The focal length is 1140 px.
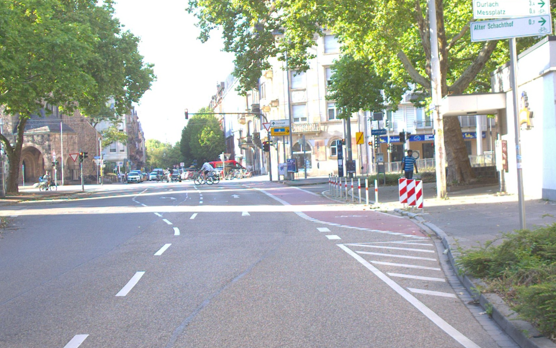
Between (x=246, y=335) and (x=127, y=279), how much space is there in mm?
5514

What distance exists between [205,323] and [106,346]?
1.49 meters

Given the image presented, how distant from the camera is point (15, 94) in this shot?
7185cm

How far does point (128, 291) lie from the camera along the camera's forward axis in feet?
45.9

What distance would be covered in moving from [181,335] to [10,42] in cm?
5400

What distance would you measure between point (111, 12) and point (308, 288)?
65067 mm

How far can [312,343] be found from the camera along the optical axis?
32.5 ft

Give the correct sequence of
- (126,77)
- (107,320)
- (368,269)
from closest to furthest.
(107,320) → (368,269) → (126,77)

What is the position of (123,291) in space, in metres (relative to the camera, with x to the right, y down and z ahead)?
(-1.91, 1.44, 14.01)

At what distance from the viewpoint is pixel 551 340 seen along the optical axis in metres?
8.97

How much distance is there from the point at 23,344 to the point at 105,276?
607cm

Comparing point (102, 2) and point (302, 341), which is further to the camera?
point (102, 2)

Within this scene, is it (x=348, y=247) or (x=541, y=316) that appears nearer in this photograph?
(x=541, y=316)

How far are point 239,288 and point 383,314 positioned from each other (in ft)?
10.1

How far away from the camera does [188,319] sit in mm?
11413

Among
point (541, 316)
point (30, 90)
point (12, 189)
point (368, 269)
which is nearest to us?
point (541, 316)

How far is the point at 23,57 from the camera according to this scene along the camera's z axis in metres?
63.0

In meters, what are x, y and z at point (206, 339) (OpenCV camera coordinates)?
(-0.63, 1.46, 10.10)

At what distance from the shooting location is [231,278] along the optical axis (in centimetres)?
1545

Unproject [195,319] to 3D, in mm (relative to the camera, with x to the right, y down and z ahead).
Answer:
(-816, 1436, 11297)

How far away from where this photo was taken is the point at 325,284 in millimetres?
14566

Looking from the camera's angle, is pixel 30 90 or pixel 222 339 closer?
pixel 222 339

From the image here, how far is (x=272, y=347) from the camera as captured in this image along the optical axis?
9.65m
